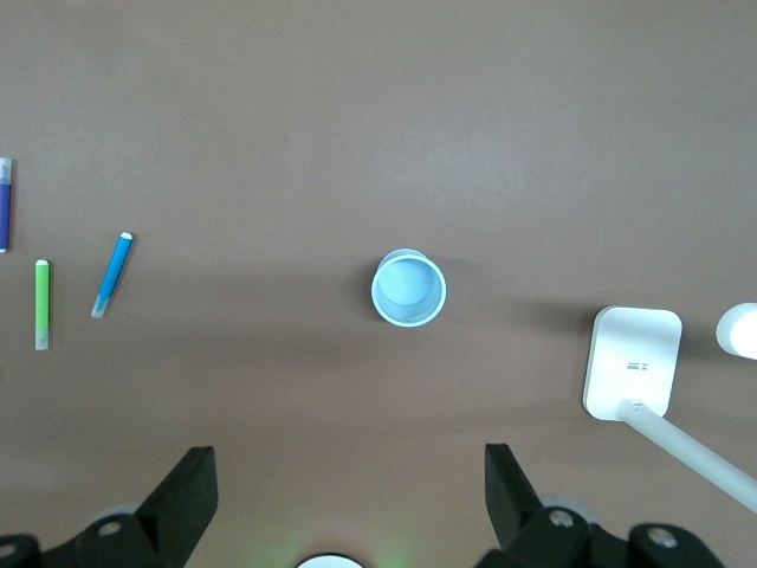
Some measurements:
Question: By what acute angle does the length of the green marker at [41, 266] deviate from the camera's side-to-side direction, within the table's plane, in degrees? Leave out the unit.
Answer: 83

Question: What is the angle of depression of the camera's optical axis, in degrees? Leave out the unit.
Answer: 81

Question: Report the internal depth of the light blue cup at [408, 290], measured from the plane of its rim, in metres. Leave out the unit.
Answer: 0.091

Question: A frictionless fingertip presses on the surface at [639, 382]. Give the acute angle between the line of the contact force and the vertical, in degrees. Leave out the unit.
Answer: 2

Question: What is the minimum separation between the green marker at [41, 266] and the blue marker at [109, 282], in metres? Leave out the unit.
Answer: 0.061

